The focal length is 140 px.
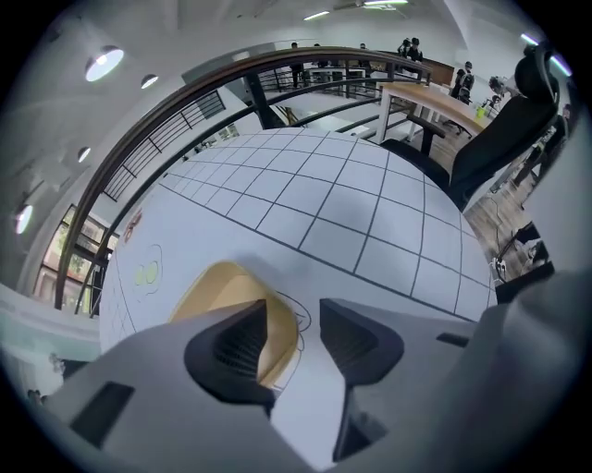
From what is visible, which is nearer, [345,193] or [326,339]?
[326,339]

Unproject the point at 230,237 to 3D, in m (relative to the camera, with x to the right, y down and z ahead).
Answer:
(-0.091, 0.004, 0.188)

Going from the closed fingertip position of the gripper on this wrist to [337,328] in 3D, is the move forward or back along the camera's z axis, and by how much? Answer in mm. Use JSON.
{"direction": "back", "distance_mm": 35}

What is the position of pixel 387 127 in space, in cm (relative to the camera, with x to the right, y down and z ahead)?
(83.6, -98.1, 93.5)

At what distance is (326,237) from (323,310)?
0.090 m

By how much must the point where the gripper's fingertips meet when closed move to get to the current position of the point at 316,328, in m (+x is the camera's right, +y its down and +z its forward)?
(0.014, 0.038, 0.010)

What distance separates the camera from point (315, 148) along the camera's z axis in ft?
0.811

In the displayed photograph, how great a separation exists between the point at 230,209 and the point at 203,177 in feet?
0.534

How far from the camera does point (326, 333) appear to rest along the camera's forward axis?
8.7cm

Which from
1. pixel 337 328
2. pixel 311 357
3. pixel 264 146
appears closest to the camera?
pixel 337 328

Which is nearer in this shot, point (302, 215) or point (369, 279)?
point (369, 279)

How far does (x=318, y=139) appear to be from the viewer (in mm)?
261

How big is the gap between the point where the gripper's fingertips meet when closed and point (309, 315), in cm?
3.3

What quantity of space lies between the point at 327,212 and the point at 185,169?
1.487 ft

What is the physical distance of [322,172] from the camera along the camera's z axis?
0.696ft

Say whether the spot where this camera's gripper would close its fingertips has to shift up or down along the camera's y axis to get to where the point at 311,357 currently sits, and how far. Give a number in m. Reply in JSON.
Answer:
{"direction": "down", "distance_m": 0.064}

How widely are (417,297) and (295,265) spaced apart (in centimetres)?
13.8

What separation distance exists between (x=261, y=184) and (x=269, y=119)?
62.7cm

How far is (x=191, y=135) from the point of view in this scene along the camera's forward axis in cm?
358.9

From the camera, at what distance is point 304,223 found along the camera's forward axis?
17.6 cm

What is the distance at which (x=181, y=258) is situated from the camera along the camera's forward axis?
0.191m

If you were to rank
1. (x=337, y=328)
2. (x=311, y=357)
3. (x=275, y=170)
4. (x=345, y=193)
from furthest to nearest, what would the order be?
(x=275, y=170)
(x=345, y=193)
(x=311, y=357)
(x=337, y=328)

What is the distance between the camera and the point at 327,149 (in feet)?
0.787

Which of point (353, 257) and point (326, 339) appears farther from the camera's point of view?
point (353, 257)

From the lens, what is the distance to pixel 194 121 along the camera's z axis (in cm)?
351.8

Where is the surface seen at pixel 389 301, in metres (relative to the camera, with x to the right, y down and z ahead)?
(0.096, 0.067, 0.116)

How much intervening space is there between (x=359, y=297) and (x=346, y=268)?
0.032 meters
